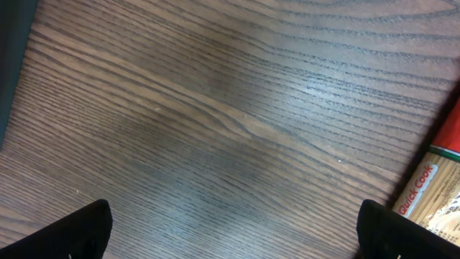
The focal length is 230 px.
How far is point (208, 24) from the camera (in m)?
0.171
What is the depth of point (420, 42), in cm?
16.2
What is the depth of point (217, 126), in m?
0.181
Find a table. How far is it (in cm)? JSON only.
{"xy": [216, 129], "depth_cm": 18.2}
